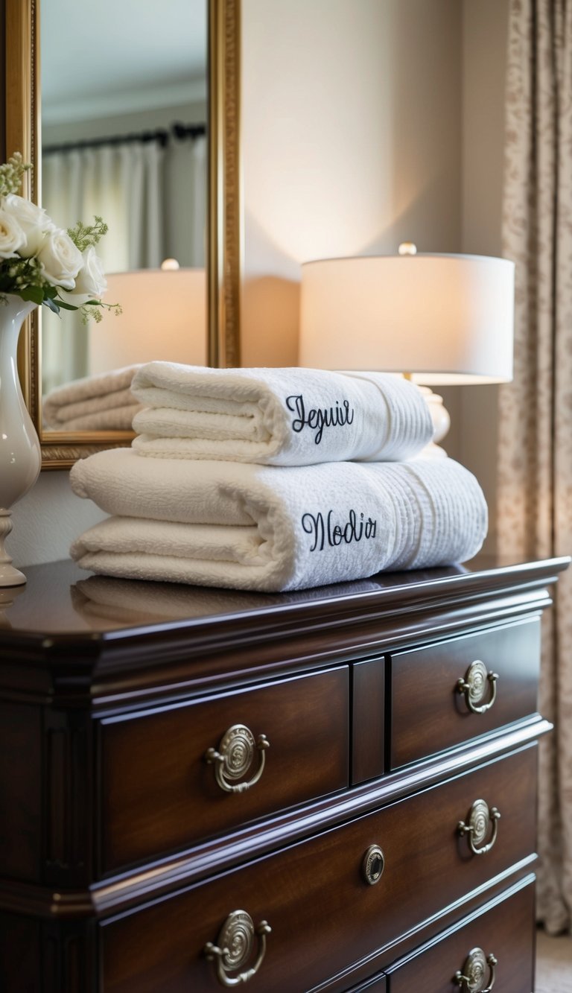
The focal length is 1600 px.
Q1. In terms of depth, which comes first from the camera: the wooden drawer front at (188, 787) or the table lamp at (410, 318)?
A1. The wooden drawer front.

Q2. The table lamp at (410, 318) — how wide is it in reality (m)? Round it.
A2. ~0.3 m.

Q3. Guess the length of the white folded towel at (273, 521). [m] Round it.
A3. ~0.5 m.

